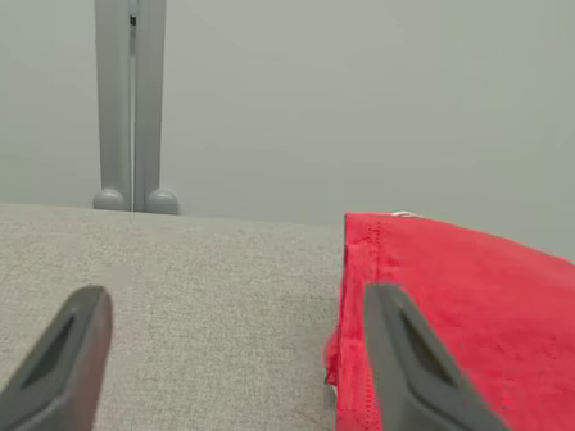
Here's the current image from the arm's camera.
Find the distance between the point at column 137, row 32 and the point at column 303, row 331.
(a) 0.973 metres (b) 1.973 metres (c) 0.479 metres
(c) 0.479 metres
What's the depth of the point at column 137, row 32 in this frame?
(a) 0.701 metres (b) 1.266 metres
(a) 0.701 metres
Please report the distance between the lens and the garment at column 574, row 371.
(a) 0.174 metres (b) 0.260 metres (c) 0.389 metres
(b) 0.260 metres
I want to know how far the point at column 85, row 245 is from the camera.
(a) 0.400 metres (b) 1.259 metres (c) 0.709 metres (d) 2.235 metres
(a) 0.400 metres
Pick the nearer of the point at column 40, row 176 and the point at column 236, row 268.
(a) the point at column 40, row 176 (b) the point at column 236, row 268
(b) the point at column 236, row 268
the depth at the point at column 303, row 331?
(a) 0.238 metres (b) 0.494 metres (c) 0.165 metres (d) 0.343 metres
(d) 0.343 metres
